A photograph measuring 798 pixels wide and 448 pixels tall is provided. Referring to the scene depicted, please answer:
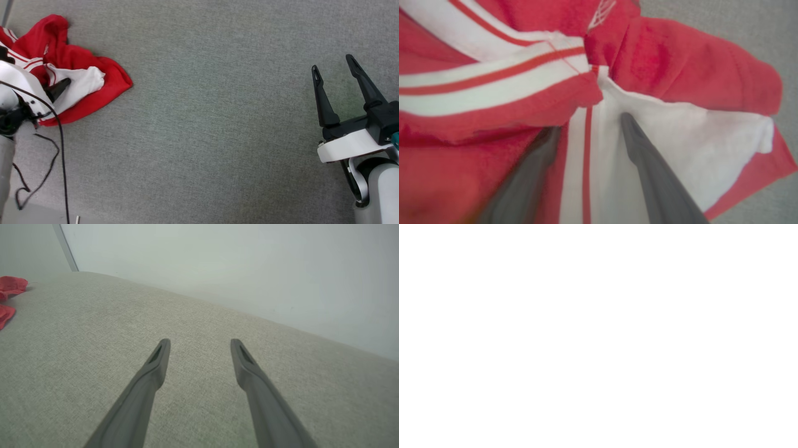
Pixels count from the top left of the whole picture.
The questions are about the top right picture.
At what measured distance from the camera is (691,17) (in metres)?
0.099

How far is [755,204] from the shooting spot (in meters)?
0.110

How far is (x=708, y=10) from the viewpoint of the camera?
0.327ft

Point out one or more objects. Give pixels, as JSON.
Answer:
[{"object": "white sleeve", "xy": [679, 130]}]

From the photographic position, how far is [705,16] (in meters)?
0.100
